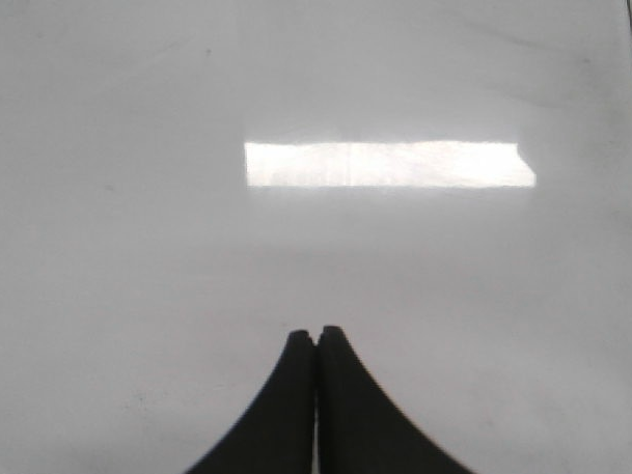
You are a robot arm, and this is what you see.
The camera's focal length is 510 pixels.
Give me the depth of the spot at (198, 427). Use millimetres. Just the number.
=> 176
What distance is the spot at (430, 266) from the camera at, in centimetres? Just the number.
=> 17.9
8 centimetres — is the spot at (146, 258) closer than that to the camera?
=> no
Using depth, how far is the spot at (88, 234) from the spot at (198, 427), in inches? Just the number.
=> 3.2
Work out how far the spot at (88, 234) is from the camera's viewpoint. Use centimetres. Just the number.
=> 19.3
